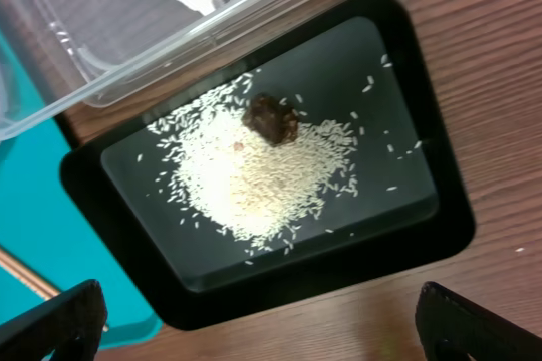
**What's the sideways correction so the jaws line up with the black tray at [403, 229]?**
right: 12.0 cm

**Along the tool's pointing axis, how far past the tip is the black tray?**
about 15.8 cm

